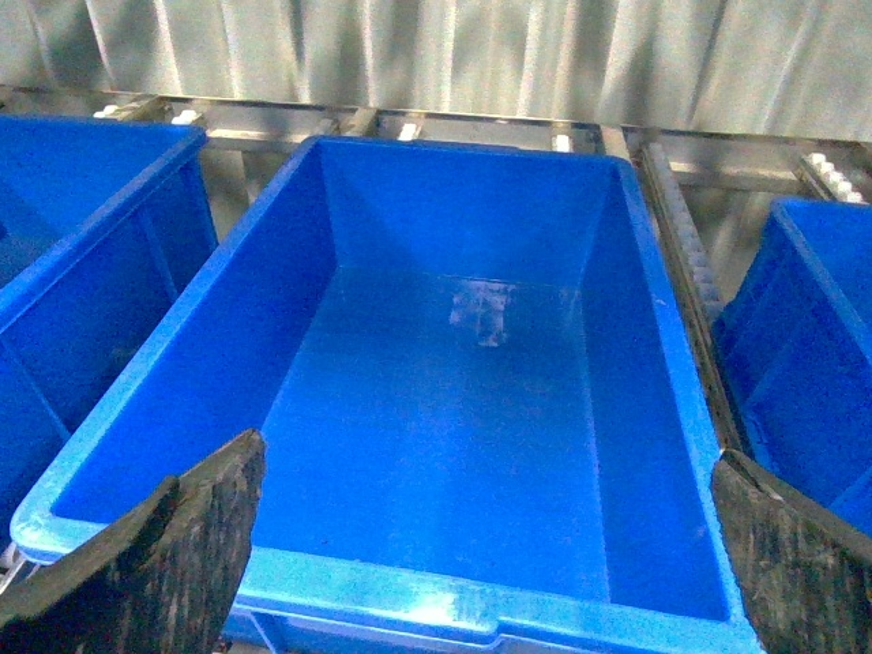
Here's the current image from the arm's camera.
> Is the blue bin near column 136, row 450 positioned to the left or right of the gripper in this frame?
The answer is left.
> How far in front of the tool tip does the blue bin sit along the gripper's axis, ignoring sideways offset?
Roughly 16.5 cm.
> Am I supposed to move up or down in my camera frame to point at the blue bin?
Direction: down.
